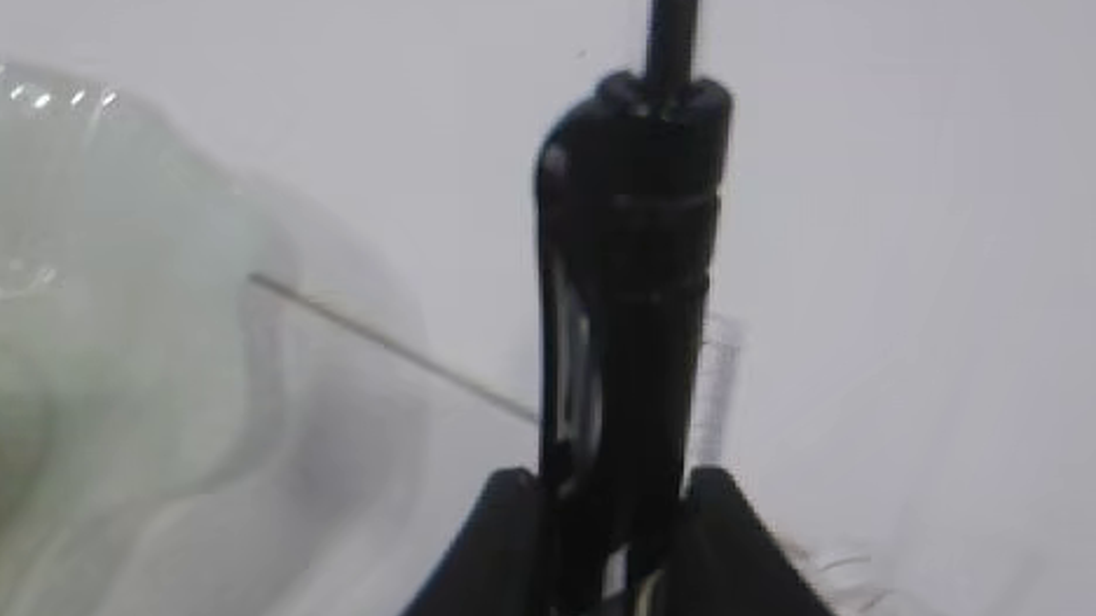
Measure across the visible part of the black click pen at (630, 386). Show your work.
Actual size ≈ 1.3 cm
Endpoints: (545, 375), (691, 394)
Size in pixels = √((691 - 545)² + (394 - 375)²) = 147 px
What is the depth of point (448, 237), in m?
0.407
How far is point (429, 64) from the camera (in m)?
0.475
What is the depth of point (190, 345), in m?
0.321
